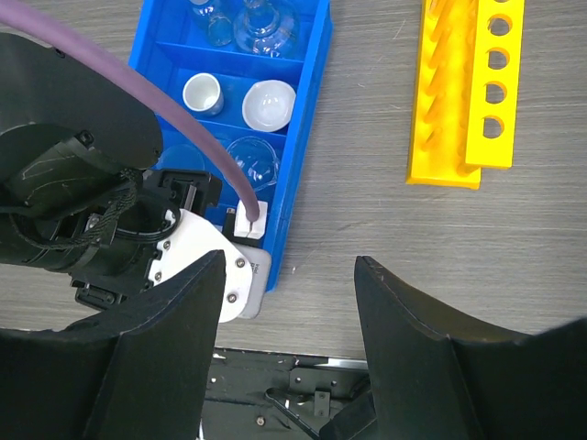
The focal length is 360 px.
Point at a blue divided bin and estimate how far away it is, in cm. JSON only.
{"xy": [171, 50], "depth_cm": 40.9}
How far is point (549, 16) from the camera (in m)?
0.402
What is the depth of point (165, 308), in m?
0.087
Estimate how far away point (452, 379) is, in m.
0.058
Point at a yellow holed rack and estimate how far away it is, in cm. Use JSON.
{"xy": [453, 144], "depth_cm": 39.2}
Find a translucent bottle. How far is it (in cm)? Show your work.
Location: (266, 25)
Opposite edges: (234, 28), (298, 28)
Apparent span = 298 - 234 = 64 px
Actual span ≈ 7.1 cm
Distance = focal length · actual span / apparent span = 360 · 7.1 / 64 = 39.9 cm
